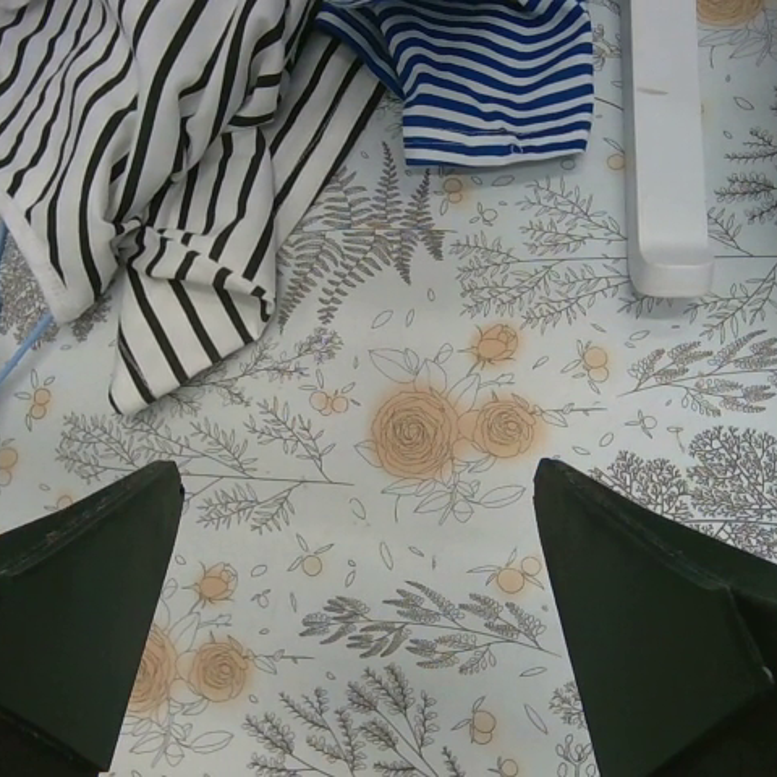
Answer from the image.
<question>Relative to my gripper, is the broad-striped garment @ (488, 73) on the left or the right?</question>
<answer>Right</answer>
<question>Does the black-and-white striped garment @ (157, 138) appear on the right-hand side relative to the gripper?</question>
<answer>No</answer>
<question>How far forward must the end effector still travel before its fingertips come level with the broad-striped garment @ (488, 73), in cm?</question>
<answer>About 22.9cm</answer>
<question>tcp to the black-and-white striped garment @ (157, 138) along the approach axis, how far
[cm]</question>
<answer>About 20.0cm</answer>
